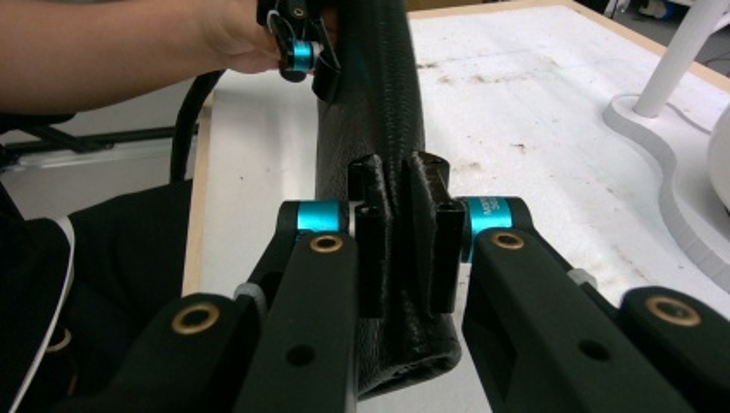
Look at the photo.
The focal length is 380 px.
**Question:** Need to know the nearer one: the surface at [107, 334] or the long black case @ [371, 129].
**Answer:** long black case @ [371, 129]

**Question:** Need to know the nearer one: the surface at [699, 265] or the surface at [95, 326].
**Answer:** surface at [699, 265]

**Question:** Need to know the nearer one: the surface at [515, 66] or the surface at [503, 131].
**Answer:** surface at [503, 131]

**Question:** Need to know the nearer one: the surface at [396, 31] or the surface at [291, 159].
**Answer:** surface at [396, 31]

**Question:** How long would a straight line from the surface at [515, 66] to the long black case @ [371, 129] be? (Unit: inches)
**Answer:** 13.6

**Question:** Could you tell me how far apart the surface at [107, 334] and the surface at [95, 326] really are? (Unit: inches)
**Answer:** 0.5

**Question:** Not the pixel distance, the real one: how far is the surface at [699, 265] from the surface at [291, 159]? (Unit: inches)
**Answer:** 11.3

